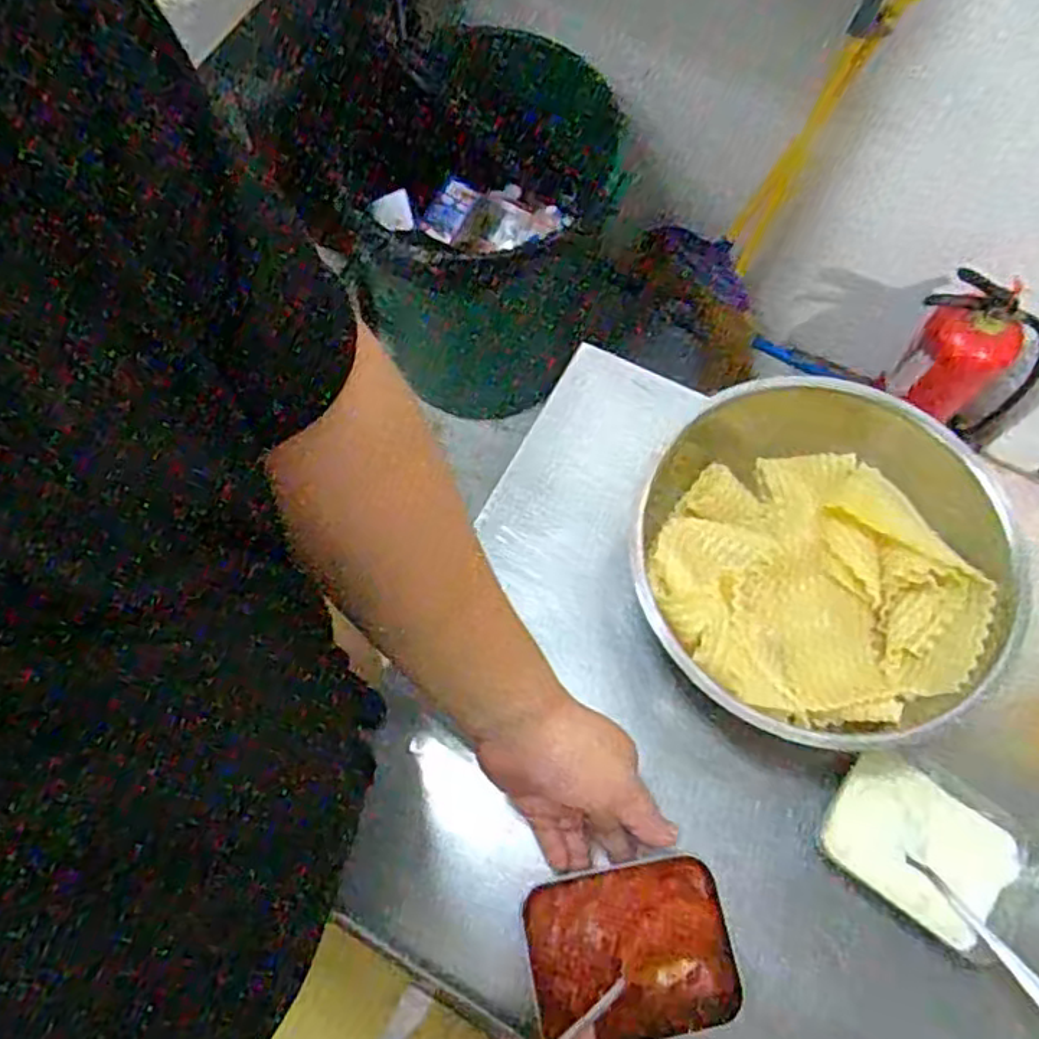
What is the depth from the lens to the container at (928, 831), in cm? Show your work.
Edge pixels: (835, 792), (997, 903)
Real span across the view ≈ 13.9 cm
Span in pixels = √((997 - 835)² + (903 - 792)²) = 196 px
Focal length ≈ 820 px
Distance from the camera = focal length × real span / span in pixels = 820 × 13.9 / 196 = 58.2 cm
